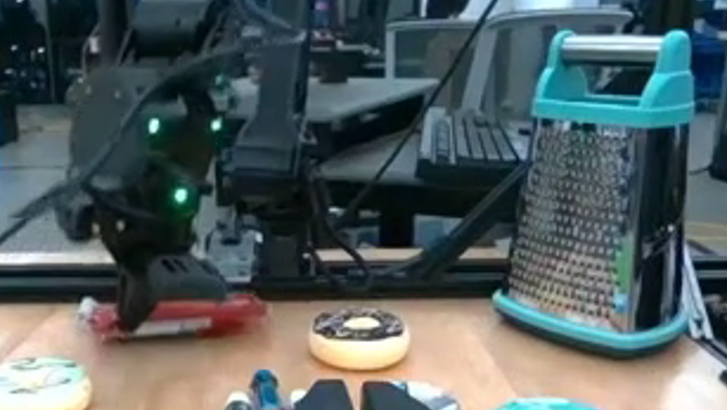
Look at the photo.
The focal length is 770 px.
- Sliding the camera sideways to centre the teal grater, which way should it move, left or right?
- Right.
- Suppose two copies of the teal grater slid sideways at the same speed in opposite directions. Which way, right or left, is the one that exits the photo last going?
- Left.
